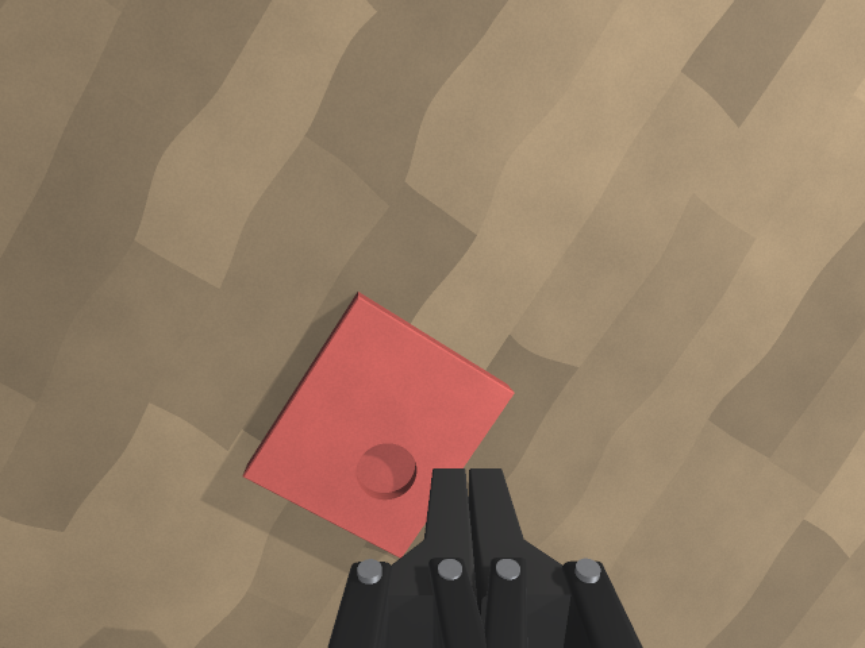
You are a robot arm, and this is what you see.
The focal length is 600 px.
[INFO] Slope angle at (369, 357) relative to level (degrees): 0
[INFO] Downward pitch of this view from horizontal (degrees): 76
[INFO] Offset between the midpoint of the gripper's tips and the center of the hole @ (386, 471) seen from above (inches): 0.9
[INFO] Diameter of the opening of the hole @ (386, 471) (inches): 0.8
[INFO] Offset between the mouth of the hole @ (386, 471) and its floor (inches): 0.2
